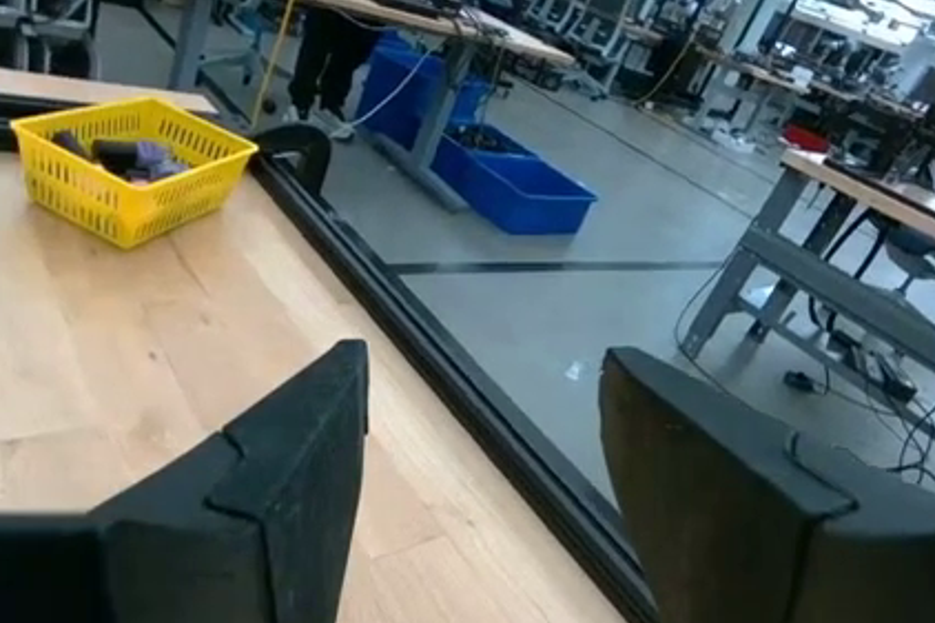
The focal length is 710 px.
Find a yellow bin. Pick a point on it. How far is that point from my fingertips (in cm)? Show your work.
Where the fingertips would meet: pixel (478, 367), depth: about 10.9 cm
Yellow bin: pixel (127, 211), depth: about 47.6 cm
Ahead = object depth - fingertip depth = 47.6 - 10.9 = 36.7 cm
Right of the fingertips: about -19.9 cm
Down from the fingertips: about -4.2 cm
Straight-line distance = sqrt(ahead^2 + right^2 + down^2) = sqrt(36.7^2 + (-19.9)^2 + (-4.2)^2) = 42.0 cm
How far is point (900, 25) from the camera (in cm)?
435.5
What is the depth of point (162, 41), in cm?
348.3
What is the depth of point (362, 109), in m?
3.71
